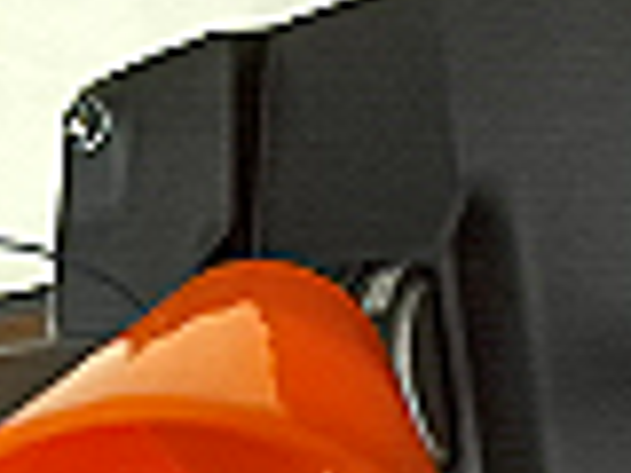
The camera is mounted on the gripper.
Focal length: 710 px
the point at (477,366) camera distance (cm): 43.2
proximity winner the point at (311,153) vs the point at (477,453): point at (477,453)
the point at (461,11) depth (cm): 48.9
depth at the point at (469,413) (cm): 42.0
